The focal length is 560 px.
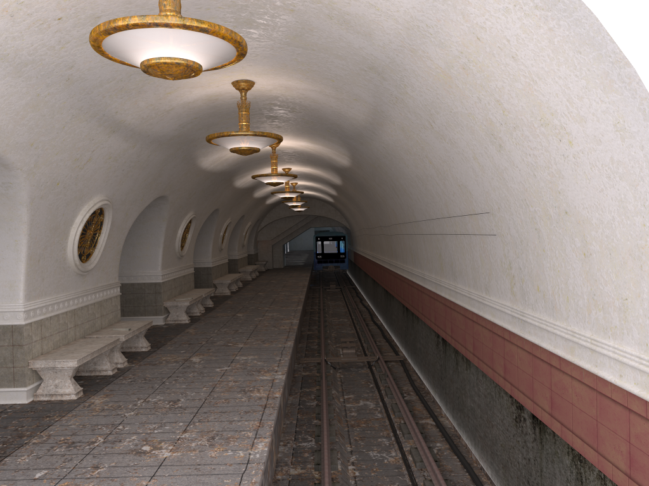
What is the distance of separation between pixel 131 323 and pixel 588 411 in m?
7.90

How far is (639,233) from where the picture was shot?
3166 millimetres

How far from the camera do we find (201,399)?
271 inches

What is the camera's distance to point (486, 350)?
6.58m

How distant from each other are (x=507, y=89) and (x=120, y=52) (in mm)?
2564

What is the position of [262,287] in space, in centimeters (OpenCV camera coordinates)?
(-235, 170, 2140)

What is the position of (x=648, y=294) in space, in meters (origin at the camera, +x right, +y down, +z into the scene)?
(1.85, 0.30, 3.21)

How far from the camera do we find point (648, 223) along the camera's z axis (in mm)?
3050

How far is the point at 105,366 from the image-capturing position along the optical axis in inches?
325

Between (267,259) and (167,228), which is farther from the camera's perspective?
(267,259)

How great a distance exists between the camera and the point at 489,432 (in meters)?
6.88

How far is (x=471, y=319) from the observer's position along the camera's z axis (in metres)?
7.22

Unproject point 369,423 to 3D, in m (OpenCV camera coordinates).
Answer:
(0.75, 2.97, 9.26)

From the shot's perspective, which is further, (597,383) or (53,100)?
(53,100)

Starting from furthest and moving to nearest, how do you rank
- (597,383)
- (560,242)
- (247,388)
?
(247,388) → (560,242) → (597,383)

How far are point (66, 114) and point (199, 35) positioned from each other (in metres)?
3.28

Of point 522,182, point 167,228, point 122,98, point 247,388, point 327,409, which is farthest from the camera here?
point 167,228

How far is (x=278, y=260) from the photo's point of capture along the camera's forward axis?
33964 mm

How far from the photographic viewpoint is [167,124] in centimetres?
833

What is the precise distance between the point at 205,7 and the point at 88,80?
1.62m

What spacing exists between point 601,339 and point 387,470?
14.4 feet

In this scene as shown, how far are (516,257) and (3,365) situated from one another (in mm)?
6138

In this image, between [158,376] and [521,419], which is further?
[158,376]
